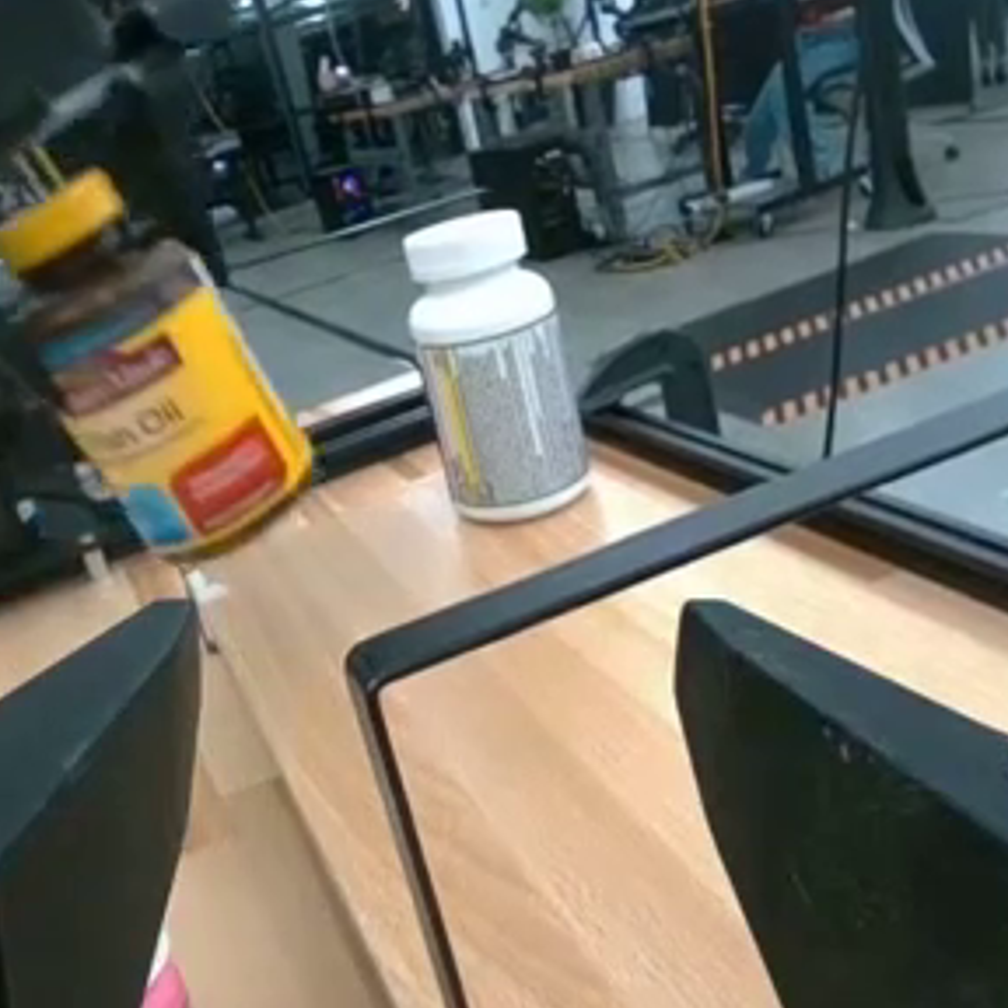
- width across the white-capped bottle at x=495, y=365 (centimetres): 6.2
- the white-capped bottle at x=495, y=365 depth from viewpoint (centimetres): 48.9
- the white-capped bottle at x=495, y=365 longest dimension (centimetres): 13.6
